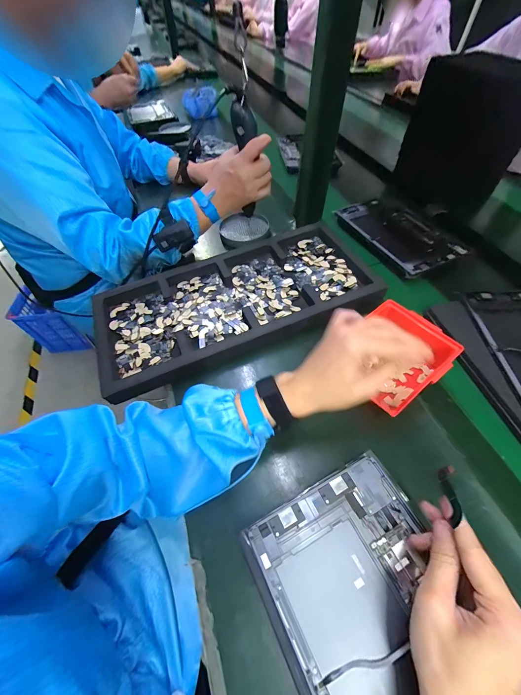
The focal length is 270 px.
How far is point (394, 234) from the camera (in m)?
0.59
